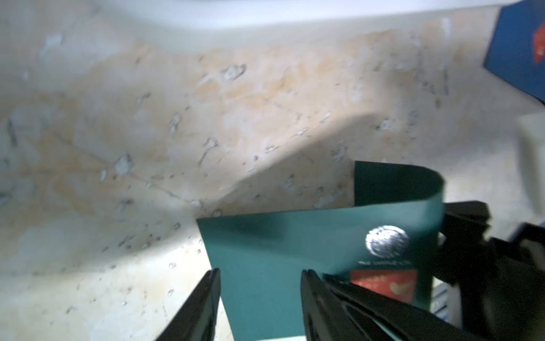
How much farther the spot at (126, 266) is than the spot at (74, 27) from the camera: 27 mm.
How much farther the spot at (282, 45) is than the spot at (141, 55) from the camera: 25 mm.
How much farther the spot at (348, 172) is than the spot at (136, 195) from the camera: 56 mm.
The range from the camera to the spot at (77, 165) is 93 mm.
